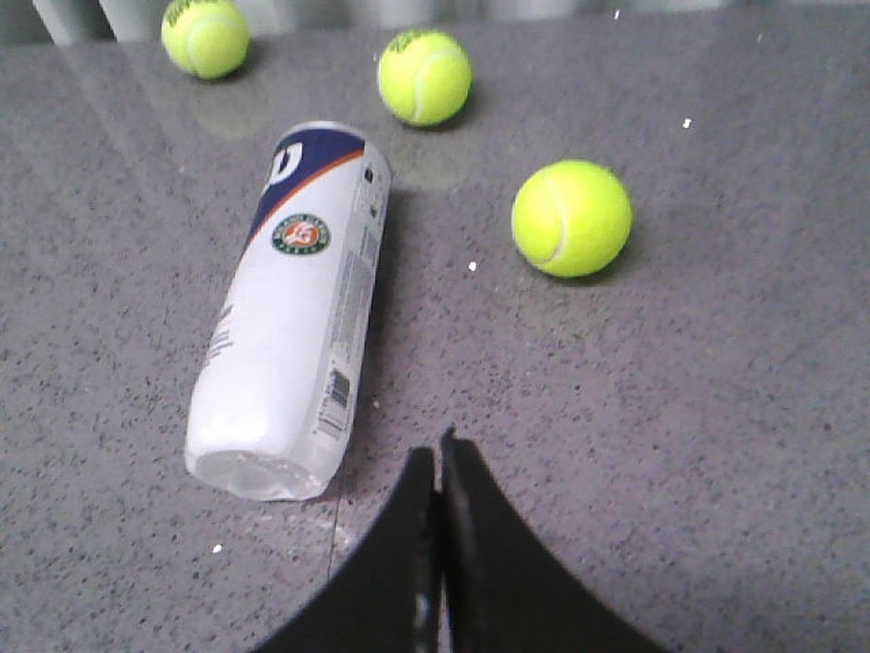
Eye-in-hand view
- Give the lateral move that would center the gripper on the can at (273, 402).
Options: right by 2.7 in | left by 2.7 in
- left by 2.7 in
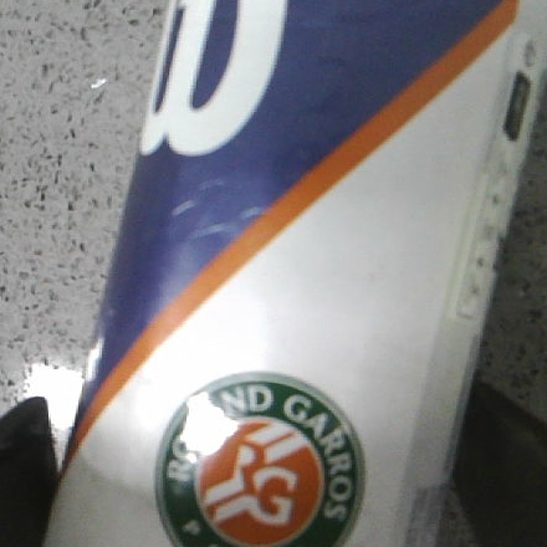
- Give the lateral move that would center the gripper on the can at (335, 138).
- right by 0.4 in
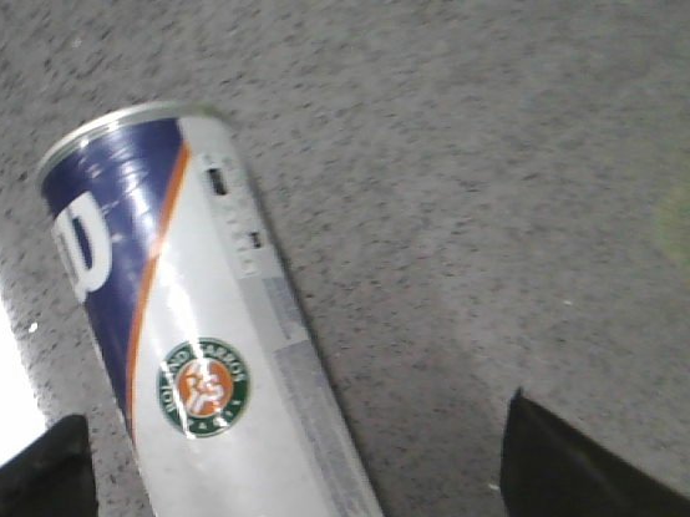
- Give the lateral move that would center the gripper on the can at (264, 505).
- left by 0.4 in
